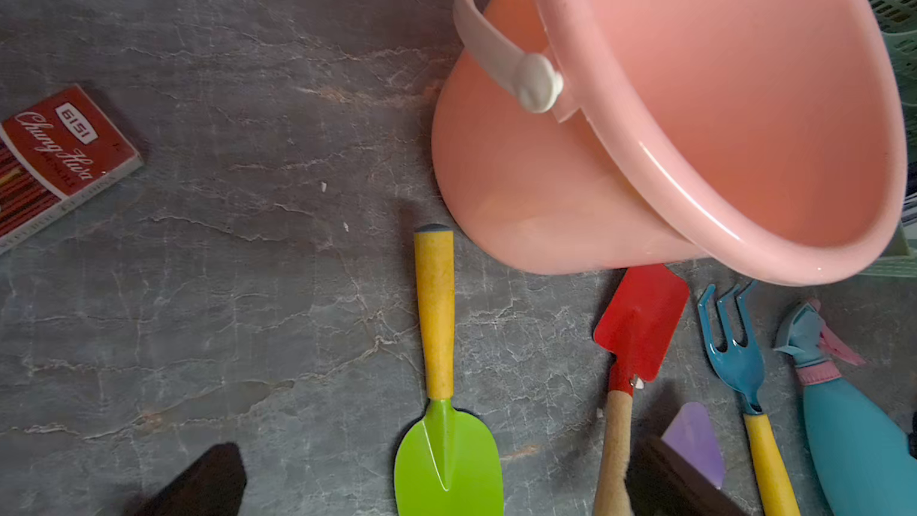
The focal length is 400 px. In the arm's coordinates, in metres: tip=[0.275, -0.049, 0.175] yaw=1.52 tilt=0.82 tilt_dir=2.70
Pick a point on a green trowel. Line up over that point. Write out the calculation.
Green trowel: at (446, 472)
Going straight down, the gripper lands at: (330, 395)
Offset right in the image ≈ 0.074 m
Offset up in the image ≈ -0.045 m
Image right, in the arm's axes = (cos(yaw), sin(yaw)) = (cos(1.52), sin(1.52)) = (0.051, 0.999)
Image up, in the arm's axes = (-sin(yaw), cos(yaw)) = (-0.999, 0.051)
Move = offset right * image right + offset up * image up = 0.074 * (0.051, 0.999) + (-0.045) * (-0.999, 0.051) = (0.049, 0.072) m
New position = tip + move = (0.275, -0.049) + (0.049, 0.072) = (0.324, 0.023) m
Length of the move = sqrt(0.049^2 + 0.072^2) = 0.087 m
Already lined up (within 0.02 m)? 0.087 >= 0.02, so no
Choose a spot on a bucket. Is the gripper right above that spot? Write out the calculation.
Bucket: at (738, 150)
Going straight down, the gripper lands at: (330, 395)
Offset right in the image ≈ 0.201 m
Offset up in the image ≈ 0.126 m
Image right, in the arm's axes = (cos(yaw), sin(yaw)) = (cos(1.52), sin(1.52)) = (0.051, 0.999)
Image up, in the arm's axes = (-sin(yaw), cos(yaw)) = (-0.999, 0.051)
Move = offset right * image right + offset up * image up = 0.201 * (0.051, 0.999) + 0.126 * (-0.999, 0.051) = (-0.116, 0.207) m
New position = tip + move = (0.275, -0.049) + (-0.116, 0.207) = (0.159, 0.158) m
Length of the move = sqrt((-0.116)^2 + 0.207^2) = 0.237 m
Lined up (within 0.02 m)? 0.237 >= 0.02, so no
